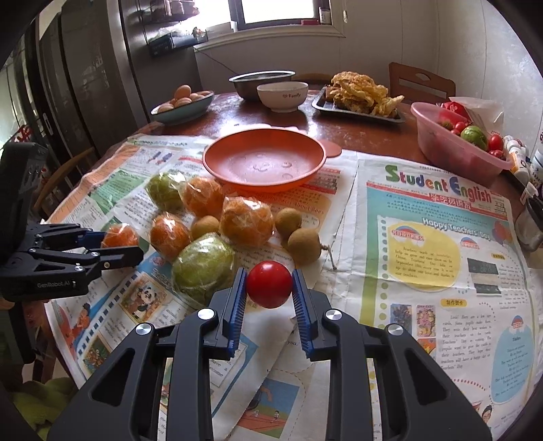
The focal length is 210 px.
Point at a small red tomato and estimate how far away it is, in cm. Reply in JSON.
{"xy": [269, 284], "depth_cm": 10.6}
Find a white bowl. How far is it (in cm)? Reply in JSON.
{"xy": [282, 97], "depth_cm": 36.3}
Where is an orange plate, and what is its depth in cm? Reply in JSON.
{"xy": [265, 163], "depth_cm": 25.8}
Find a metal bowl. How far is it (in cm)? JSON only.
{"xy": [261, 81], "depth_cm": 43.3}
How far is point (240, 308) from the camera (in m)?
0.090
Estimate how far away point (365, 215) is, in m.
0.186
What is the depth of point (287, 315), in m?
0.131
